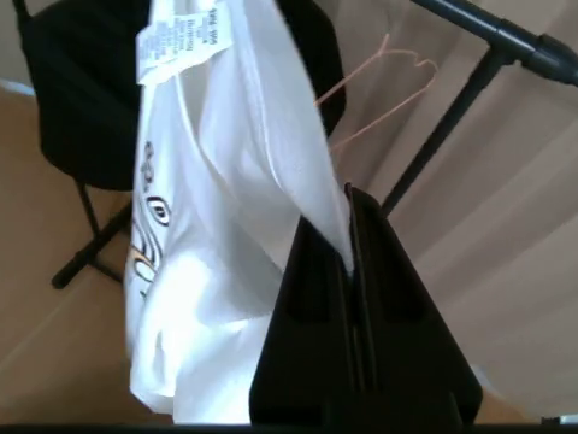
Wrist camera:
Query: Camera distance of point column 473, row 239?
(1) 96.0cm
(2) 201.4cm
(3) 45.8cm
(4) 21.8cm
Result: (1) 96.0cm
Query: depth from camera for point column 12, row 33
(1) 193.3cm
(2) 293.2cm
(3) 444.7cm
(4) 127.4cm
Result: (4) 127.4cm
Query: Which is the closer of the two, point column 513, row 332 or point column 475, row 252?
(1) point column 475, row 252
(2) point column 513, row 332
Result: (1) point column 475, row 252
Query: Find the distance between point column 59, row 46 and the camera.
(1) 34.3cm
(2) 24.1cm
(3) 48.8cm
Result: (3) 48.8cm
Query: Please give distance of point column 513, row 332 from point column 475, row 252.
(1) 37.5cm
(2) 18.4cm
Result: (1) 37.5cm
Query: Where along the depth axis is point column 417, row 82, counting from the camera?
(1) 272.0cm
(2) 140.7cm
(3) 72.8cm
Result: (3) 72.8cm
